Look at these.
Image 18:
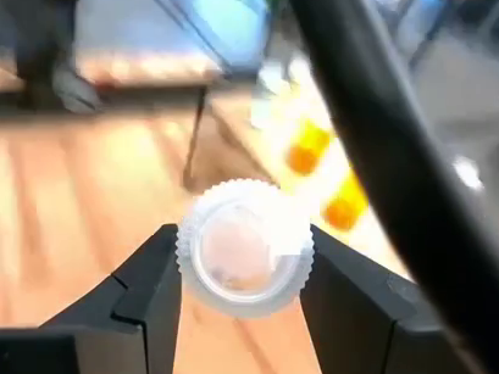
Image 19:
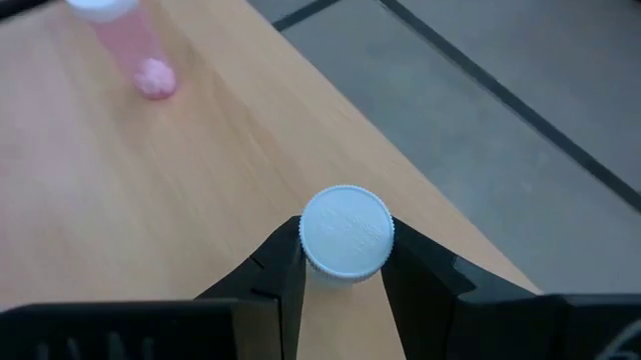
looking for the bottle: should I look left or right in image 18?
Right
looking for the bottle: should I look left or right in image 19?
Left
